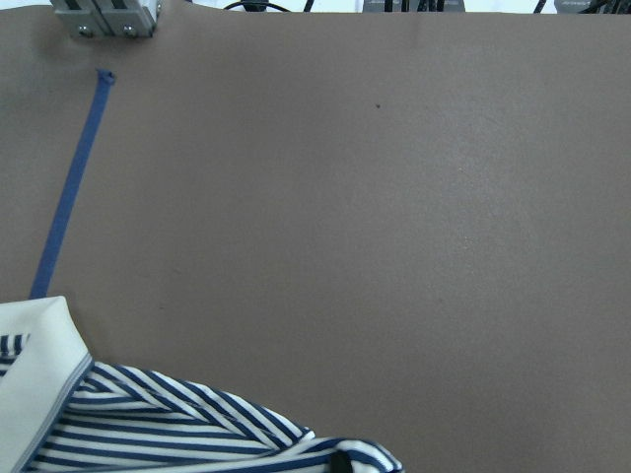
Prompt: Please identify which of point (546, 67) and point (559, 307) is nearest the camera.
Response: point (559, 307)

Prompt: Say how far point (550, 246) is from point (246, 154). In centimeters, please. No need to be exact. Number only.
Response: 18

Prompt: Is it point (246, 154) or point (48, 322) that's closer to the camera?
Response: point (48, 322)

